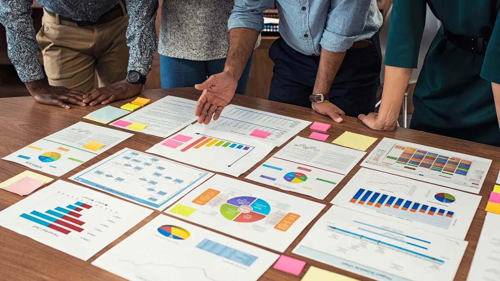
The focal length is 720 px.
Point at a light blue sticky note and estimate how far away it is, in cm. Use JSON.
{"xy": [106, 114], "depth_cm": 222.8}
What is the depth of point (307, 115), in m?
2.243
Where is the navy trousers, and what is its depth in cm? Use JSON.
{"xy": [343, 85], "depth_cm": 242.8}
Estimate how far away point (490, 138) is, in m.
2.115
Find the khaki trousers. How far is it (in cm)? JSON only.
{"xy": [83, 52], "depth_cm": 263.1}
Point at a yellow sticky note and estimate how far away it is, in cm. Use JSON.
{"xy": [354, 141], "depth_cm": 205.5}
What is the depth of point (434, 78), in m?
2.169
